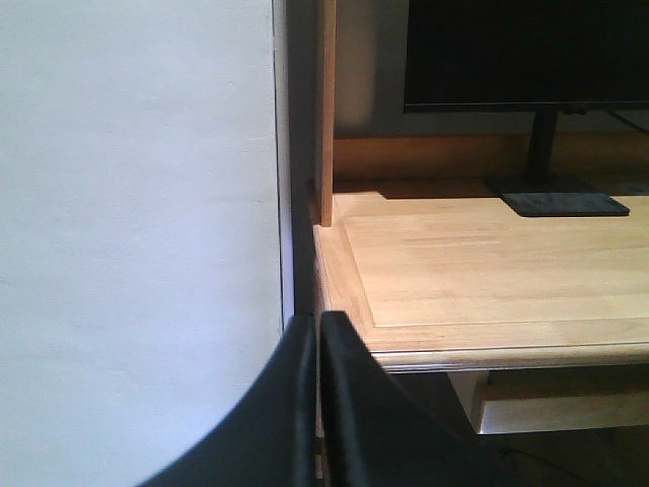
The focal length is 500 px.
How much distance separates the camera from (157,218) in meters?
0.726

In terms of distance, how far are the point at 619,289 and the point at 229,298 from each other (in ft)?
1.716

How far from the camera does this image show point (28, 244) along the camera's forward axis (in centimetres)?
73.0

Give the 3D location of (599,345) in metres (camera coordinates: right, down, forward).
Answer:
(0.273, 0.118, 0.485)

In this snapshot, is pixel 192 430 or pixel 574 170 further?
pixel 574 170

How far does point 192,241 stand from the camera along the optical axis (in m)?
0.743

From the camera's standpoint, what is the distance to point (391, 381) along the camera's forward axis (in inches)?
3.41

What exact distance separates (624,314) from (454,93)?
1.273 ft

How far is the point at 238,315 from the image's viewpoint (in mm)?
796

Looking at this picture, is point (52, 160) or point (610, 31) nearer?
point (52, 160)

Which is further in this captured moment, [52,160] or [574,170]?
[574,170]

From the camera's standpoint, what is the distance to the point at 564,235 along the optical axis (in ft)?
2.330

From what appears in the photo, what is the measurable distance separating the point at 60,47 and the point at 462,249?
57.5 centimetres

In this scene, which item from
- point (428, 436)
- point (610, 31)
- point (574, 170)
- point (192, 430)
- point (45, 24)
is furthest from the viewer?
point (574, 170)

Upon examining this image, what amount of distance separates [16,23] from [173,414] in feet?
2.078

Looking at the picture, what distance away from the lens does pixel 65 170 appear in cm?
69.1

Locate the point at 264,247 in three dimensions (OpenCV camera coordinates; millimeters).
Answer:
(-74, 38, 752)

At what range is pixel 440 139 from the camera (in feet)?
3.069

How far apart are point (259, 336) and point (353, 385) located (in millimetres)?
752

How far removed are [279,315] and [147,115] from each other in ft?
1.179

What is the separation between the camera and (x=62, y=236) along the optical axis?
2.392 feet

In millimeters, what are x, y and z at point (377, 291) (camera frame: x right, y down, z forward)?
(73, 80, 573)

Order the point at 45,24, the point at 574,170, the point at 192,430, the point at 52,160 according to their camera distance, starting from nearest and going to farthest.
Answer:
the point at 45,24 < the point at 52,160 < the point at 192,430 < the point at 574,170
